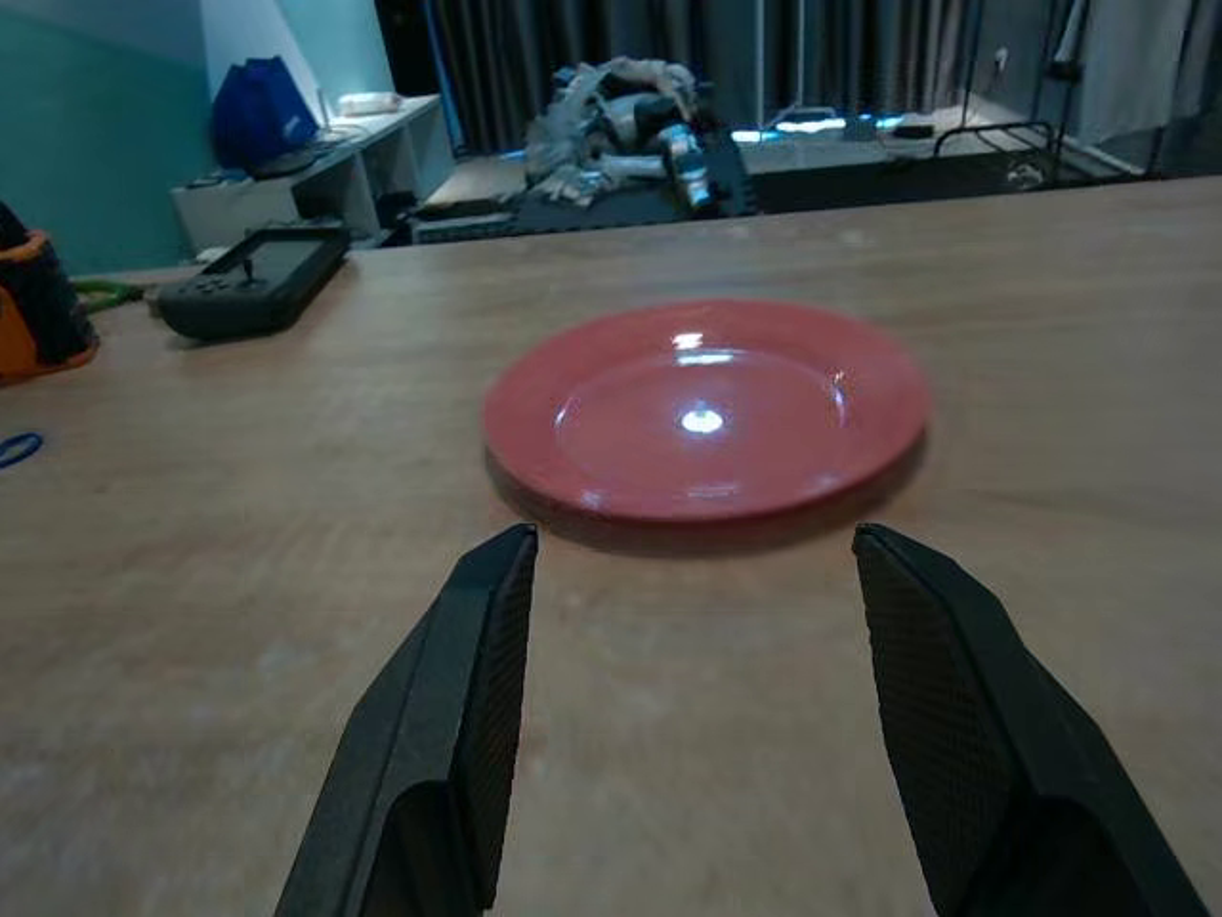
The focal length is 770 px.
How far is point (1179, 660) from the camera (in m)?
0.215
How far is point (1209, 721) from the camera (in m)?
0.197
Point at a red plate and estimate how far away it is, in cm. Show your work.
Pixel: (715, 409)
Edges: (486, 429), (927, 392)
Size in the image = sqrt((927 - 486)**2 + (429 - 392)**2) = 443 px
Real size ~ 20.5 cm
Distance from the camera = focal length * real size / size in the image = 770 * 20.5 / 443 = 35.6 cm
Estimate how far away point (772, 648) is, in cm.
23.8
